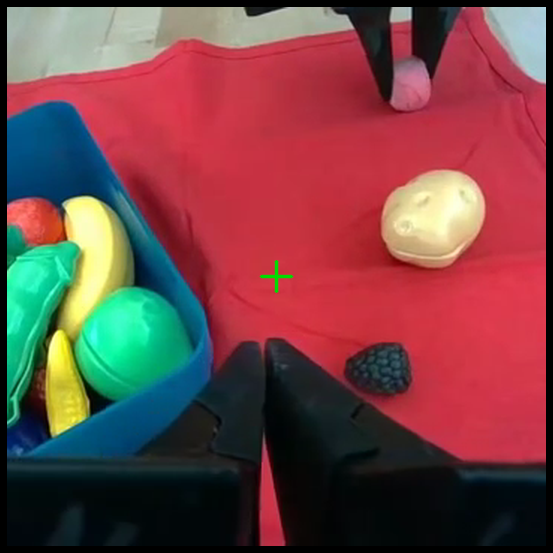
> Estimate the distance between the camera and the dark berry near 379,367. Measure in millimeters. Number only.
207
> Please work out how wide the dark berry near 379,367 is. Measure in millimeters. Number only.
27
